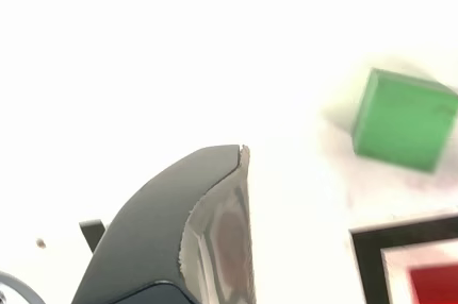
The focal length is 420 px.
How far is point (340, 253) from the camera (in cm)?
27.8
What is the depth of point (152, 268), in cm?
7.7
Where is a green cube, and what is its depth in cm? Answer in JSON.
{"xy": [408, 114], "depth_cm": 20.1}
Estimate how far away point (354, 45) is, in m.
0.226
